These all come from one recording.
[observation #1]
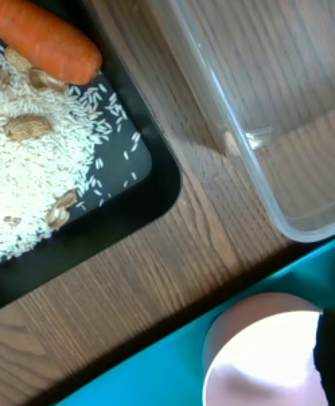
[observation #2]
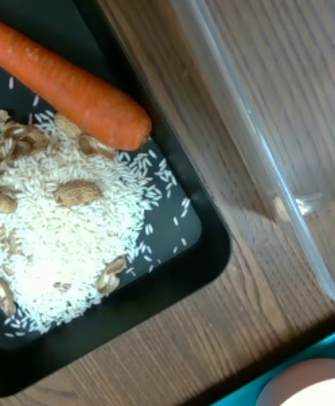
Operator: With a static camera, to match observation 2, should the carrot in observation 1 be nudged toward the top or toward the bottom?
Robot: Toward the bottom
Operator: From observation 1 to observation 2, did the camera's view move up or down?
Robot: Up
